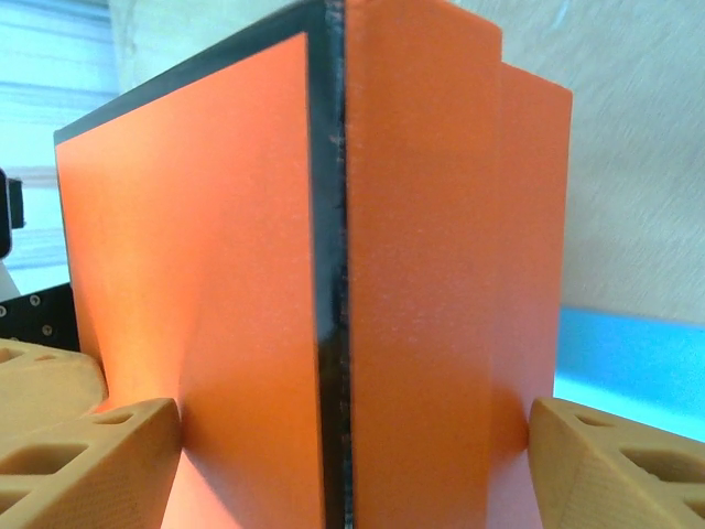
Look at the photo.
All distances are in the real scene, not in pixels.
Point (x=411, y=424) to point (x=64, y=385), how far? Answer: 11.7 cm
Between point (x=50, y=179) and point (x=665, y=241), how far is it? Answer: 67.9 cm
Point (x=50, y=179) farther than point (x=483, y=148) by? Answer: 51.3 cm
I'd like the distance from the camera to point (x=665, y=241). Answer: 13.7 cm
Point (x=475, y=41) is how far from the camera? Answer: 6.1 cm
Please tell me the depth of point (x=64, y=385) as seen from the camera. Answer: 13.0 cm
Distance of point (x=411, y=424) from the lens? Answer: 6.4 cm
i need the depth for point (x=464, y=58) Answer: 6.0 cm
